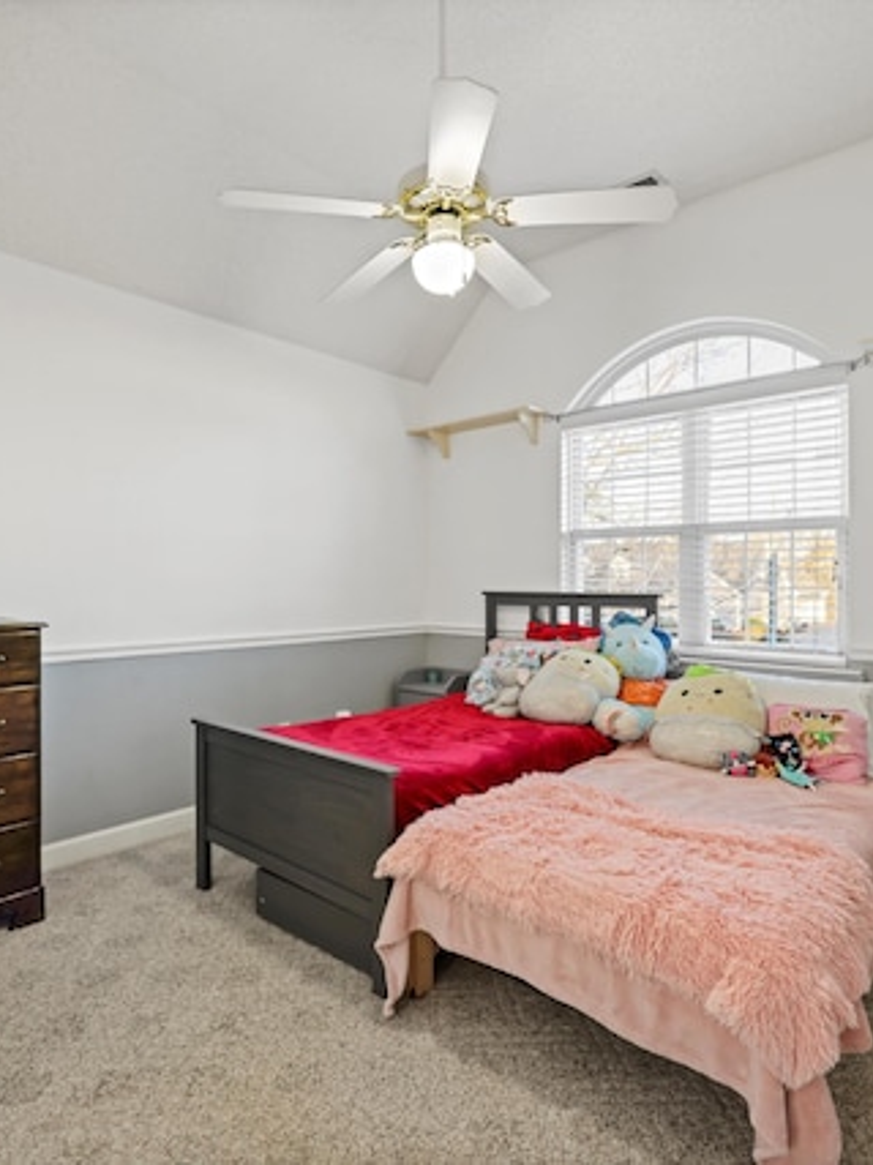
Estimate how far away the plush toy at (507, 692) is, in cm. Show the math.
Edge pixels: (516, 666), (498, 717)
True span ≈ 26.8 cm
Span in the image = sqrt((516 - 498)^2 + (717 - 666)^2) = 54 px
Focal length ≈ 750 px
Depth = focal length * true span / span in the image = 750 * 26.8 / 54 = 372.2 cm
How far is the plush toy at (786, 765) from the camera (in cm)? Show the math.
Edge pixels: (766, 735), (813, 788)
True span ≈ 27.7 cm
Span in the image = sqrt((813 - 766)^2 + (788 - 735)^2) = 71 px
Depth = focal length * true span / span in the image = 750 * 27.7 / 71 = 292.6 cm
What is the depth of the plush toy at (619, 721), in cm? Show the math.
Edge pixels: (593, 716), (650, 729)
True span ≈ 26.3 cm
Span in the image = sqrt((650 - 593)^2 + (729 - 716)^2) = 58 px
Depth = focal length * true span / span in the image = 750 * 26.3 / 58 = 340.1 cm
